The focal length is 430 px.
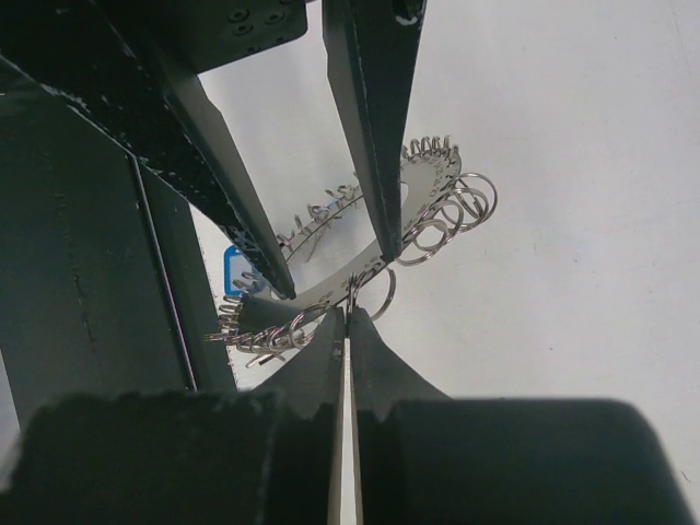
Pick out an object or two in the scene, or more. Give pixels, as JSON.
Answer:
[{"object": "blue-headed key", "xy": [235, 272]}]

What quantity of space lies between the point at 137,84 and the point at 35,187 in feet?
1.059

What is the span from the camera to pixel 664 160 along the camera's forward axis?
37.0cm

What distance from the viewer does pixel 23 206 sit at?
0.330 meters

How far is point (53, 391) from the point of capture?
33.0 centimetres

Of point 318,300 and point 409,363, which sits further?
point 409,363

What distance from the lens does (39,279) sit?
0.330m

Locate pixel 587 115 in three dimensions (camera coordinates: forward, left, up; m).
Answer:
(0.364, -0.203, 0.132)

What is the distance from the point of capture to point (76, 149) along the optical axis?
1.094ft

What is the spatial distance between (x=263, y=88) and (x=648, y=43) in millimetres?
335

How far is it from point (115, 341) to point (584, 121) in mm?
429

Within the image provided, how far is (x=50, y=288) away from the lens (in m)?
0.331

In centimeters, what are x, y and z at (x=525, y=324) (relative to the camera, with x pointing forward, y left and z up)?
(35.9, -14.7, -4.7)

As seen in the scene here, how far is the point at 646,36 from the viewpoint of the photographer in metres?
0.368

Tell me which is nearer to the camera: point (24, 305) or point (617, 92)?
point (24, 305)

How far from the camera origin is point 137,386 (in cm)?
33.5

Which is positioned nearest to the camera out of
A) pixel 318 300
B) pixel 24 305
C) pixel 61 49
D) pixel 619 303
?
pixel 61 49

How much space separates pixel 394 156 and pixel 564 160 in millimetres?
304
